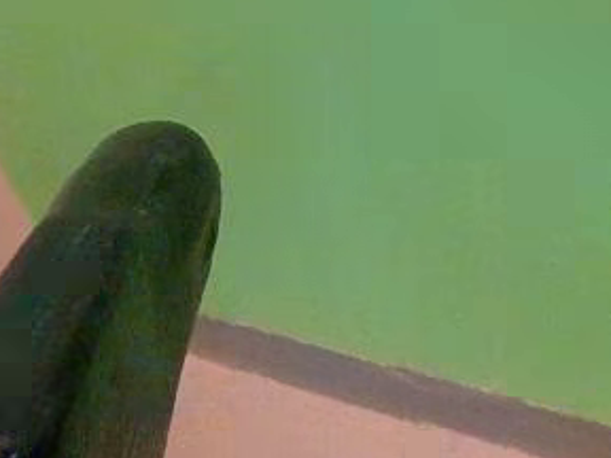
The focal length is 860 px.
Checking: how far is the spot at pixel column 24, row 62 from the spot at pixel column 419, row 416 (m)? A rough figure will do. Answer in JSON.

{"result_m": 0.19}

How far off is the spot at pixel column 516, row 380 from whoever took this picture (m)? A rough figure will do. Answer in JSON.

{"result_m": 0.27}

Estimate the camera's range to the spot at pixel column 419, row 416. [m] A rough figure will do. Answer in JSON.

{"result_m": 0.33}

Depth check: which is nearer the camera, the spot at pixel column 94, row 355 or the spot at pixel column 262, row 41? Answer in JSON.

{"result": "spot at pixel column 94, row 355"}

